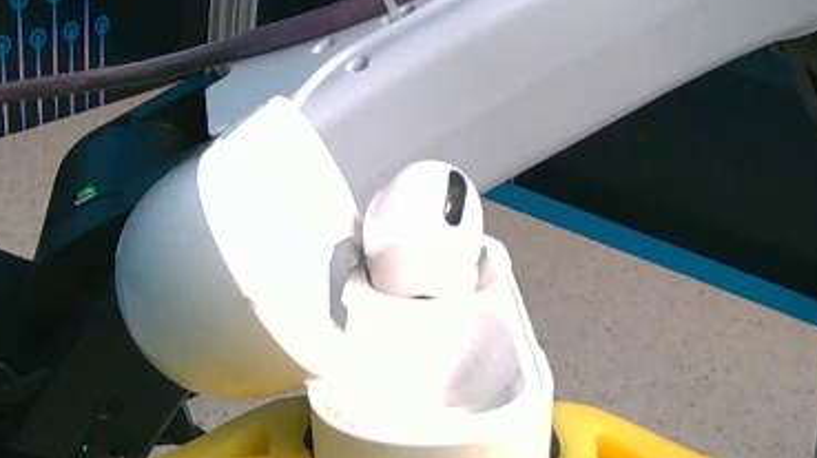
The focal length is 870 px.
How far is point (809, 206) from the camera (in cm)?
74.4
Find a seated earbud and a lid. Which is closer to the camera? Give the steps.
Seated earbud: at (423, 229), depth: about 9.6 cm
Lid: at (240, 266), depth: about 6.5 cm
Comparison: 6.5 < 9.6
Closer: lid
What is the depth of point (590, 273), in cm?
72.4
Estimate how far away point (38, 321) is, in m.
0.209
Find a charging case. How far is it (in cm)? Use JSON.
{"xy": [437, 386], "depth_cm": 7.4}
